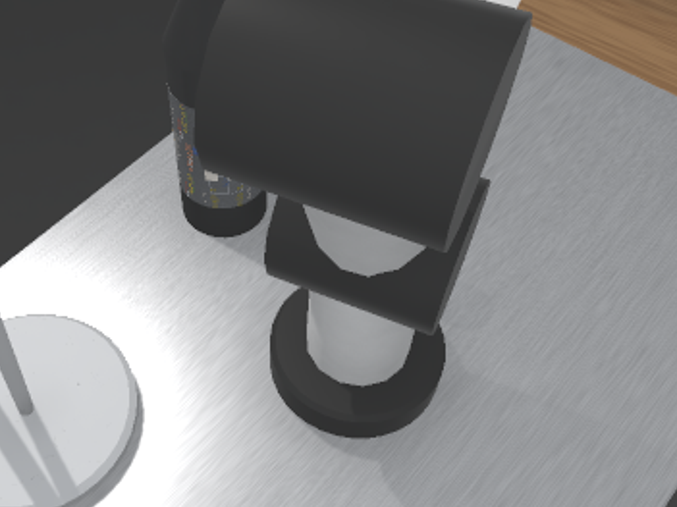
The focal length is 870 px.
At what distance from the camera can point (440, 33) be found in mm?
327

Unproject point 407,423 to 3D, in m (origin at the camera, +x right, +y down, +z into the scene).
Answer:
(0.050, 0.126, 0.650)

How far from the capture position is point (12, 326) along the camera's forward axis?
0.66 meters

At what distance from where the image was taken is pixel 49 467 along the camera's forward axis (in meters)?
0.60

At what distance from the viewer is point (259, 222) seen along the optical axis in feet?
2.50

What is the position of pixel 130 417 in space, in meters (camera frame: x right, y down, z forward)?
(-0.154, 0.121, 0.626)

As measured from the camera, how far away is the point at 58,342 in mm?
656

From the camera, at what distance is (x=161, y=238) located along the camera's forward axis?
0.75 m

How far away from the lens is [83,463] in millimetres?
600

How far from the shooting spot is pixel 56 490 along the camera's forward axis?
1.923 feet

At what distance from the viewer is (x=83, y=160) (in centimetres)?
177.7

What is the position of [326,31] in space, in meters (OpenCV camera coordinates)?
(-0.005, -0.083, 0.329)
